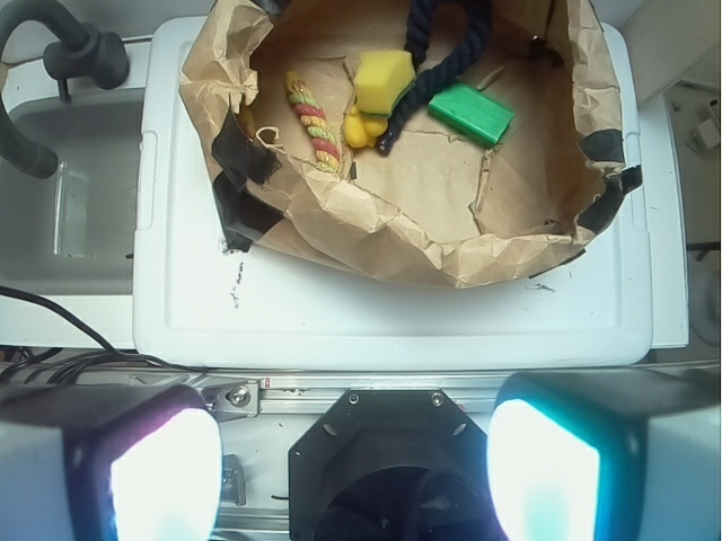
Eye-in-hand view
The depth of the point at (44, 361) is 28.2 centimeters.
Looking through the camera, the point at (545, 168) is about 27.3 centimeters away.
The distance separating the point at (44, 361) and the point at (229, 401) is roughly 16.1 centimeters.
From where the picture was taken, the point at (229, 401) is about 26.7 centimeters away.
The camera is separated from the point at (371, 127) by 26.4 centimeters.
